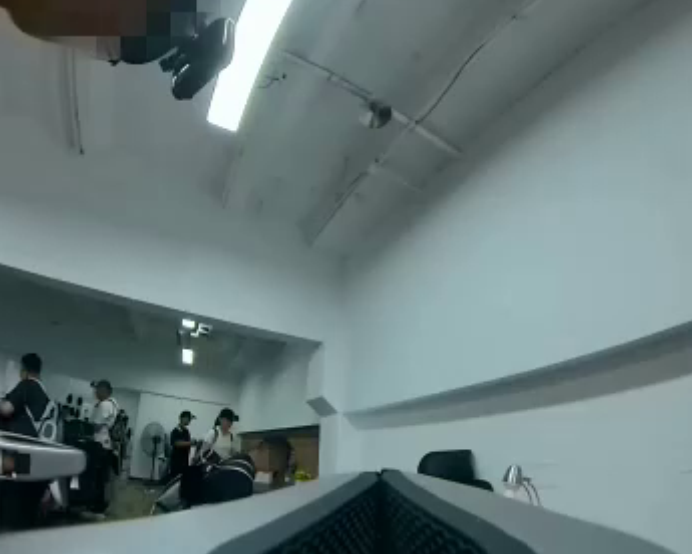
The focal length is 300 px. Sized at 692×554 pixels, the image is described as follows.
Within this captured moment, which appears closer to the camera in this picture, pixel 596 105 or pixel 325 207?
pixel 596 105

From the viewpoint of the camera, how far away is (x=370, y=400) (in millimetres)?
2108

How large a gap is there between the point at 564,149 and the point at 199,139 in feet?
8.44

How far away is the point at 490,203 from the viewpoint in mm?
1632

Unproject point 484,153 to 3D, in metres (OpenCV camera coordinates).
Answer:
(0.860, -0.817, 1.803)

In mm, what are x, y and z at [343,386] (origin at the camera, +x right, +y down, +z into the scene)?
(-30, 942, 2517)

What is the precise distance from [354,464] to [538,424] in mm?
1644

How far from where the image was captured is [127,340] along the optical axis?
5452mm

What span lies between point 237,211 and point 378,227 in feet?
4.38

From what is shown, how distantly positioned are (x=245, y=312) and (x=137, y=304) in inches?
34.59

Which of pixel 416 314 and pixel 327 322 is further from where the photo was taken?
pixel 327 322

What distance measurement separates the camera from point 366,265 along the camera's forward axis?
280.0cm

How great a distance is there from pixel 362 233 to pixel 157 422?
5.37 metres

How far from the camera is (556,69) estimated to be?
1.42 meters

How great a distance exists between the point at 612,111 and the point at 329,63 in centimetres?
158.7

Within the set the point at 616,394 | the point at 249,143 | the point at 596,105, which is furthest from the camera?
the point at 249,143

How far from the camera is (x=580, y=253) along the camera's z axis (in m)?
1.06

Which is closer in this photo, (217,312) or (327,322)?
(217,312)

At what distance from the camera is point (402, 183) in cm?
237.2

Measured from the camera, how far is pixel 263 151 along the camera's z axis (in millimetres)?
2344

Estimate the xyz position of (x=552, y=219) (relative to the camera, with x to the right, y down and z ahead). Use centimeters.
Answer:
(94.7, -29.8, 123.6)

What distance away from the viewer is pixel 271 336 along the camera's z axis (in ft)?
8.78

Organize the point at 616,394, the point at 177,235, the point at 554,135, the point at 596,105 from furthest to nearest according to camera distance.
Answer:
the point at 177,235, the point at 554,135, the point at 596,105, the point at 616,394
